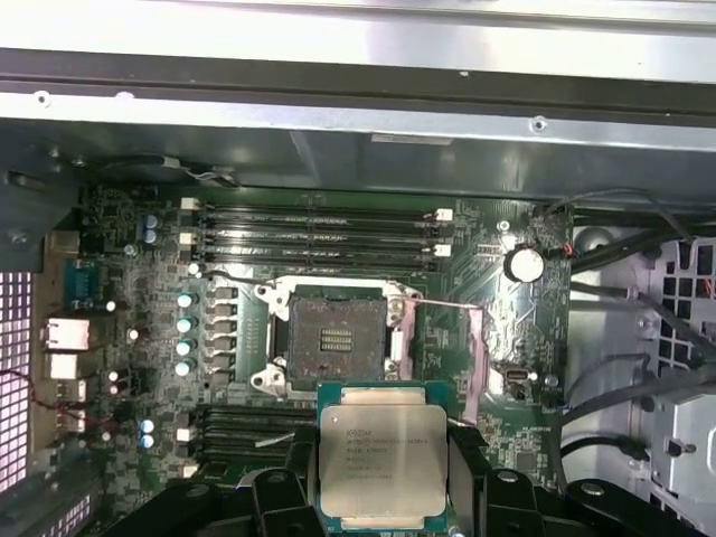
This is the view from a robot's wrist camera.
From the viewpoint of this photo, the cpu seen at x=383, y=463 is 5.9 in away.
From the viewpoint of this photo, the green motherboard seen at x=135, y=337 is 10.4 in away.
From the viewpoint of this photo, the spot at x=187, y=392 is 10.8 in away.
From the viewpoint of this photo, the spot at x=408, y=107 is 4.8 in away.
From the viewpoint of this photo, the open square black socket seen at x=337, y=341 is 10.7 in away.
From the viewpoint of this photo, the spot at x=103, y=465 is 10.8 in away.
